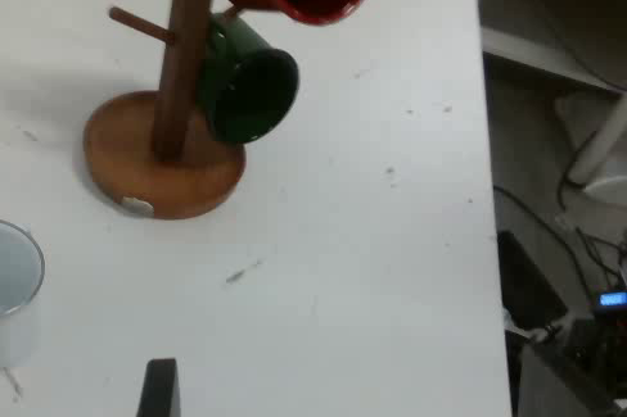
**Question:** Width of the green mug at 248,82 please. (in cm)
**Answer:** About 8.4 cm

**Question:** Find the depth of the green mug at 248,82. (in cm)
**Answer:** About 63.6 cm

